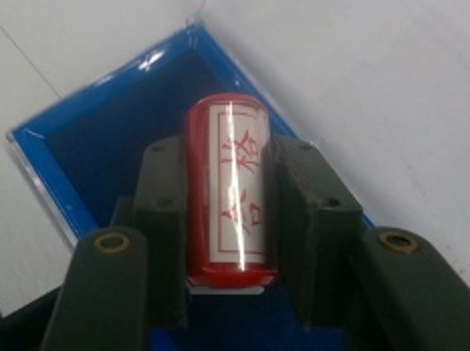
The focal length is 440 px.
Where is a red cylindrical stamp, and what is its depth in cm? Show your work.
Position in the image: (226, 132)
Endpoints: (229, 93), (232, 287)
Size in the image = sqrt((232 - 229)^2 + (287 - 93)^2) = 194 px
Real size: about 4.1 cm
Depth = focal length * real size / size in the image = 440 * 4.1 / 194 = 9.3 cm
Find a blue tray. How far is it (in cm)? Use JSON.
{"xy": [245, 347], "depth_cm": 13.2}
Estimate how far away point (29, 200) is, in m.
0.163
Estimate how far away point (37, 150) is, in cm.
15.3
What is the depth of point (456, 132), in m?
0.175
